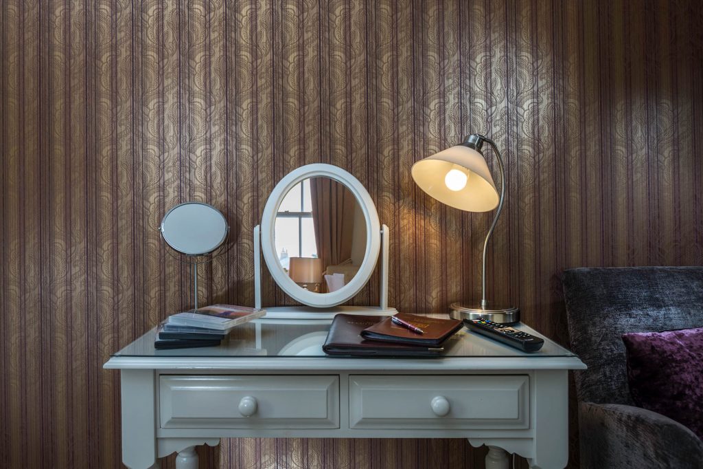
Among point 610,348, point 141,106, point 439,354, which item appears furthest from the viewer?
point 141,106

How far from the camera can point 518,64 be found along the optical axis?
1.70m

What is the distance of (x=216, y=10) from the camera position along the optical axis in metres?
1.68

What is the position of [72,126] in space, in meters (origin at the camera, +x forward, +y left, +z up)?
(1.68, 1.07, 0.41)

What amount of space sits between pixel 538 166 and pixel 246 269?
1207mm

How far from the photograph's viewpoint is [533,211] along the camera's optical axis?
1703 millimetres

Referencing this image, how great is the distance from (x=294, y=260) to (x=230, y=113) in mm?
628

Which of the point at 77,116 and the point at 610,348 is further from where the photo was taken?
the point at 77,116

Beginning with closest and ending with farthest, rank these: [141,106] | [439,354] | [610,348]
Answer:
1. [439,354]
2. [610,348]
3. [141,106]

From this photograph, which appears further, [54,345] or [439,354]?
[54,345]

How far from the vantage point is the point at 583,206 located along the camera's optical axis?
1.71 meters

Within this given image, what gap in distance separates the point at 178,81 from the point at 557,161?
1.50 m

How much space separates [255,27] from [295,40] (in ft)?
0.54

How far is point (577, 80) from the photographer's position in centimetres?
171

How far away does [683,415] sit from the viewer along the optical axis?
3.82 feet

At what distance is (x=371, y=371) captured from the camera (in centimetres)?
115

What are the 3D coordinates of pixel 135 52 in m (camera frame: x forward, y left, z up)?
(1.68, 0.83, 0.70)

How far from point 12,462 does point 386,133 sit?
1.93 meters

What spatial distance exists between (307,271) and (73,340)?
3.16 feet

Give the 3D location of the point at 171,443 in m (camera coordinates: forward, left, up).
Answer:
(1.16, 0.48, -0.56)

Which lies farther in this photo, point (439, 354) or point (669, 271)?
point (669, 271)

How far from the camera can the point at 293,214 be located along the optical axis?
5.17 feet

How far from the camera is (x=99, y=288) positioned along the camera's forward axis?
1.68 metres
